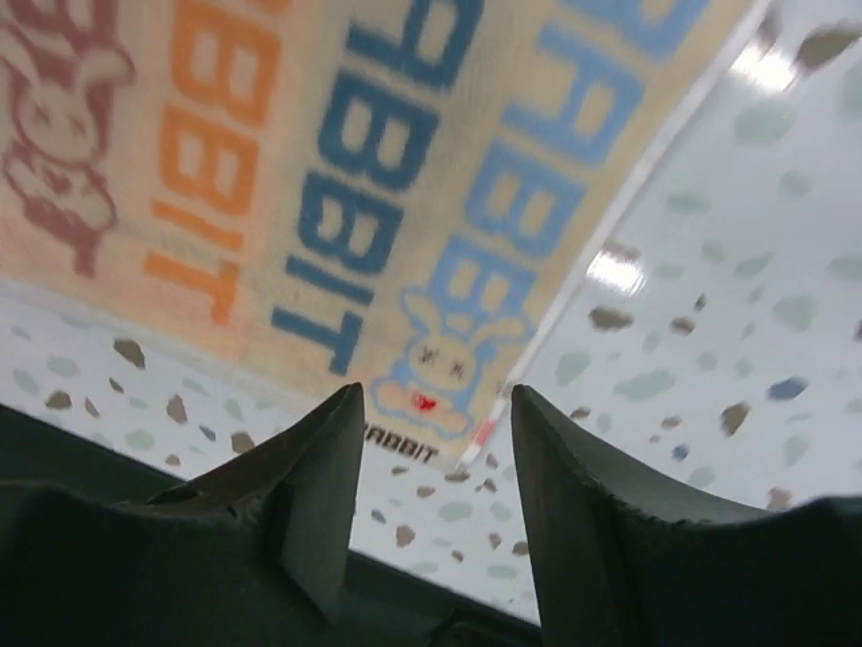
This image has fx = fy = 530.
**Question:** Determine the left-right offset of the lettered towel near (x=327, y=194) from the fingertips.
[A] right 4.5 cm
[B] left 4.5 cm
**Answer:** [B] left 4.5 cm

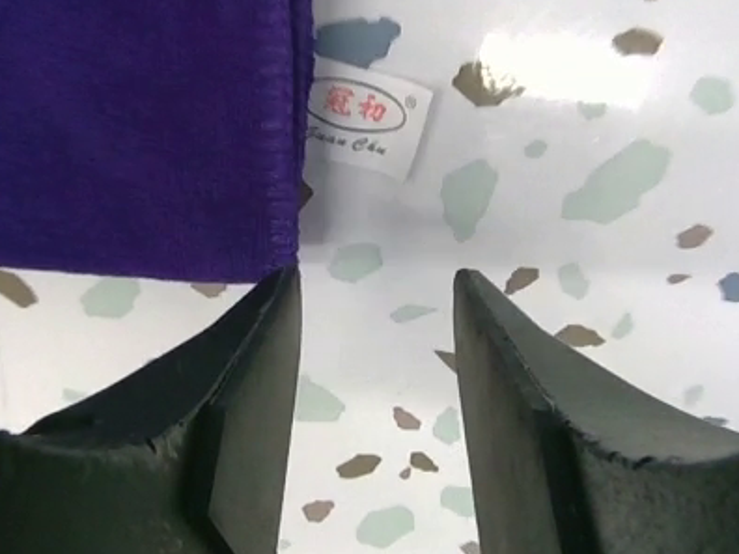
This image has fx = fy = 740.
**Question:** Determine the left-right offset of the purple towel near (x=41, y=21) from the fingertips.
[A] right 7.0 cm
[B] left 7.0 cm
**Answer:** [B] left 7.0 cm

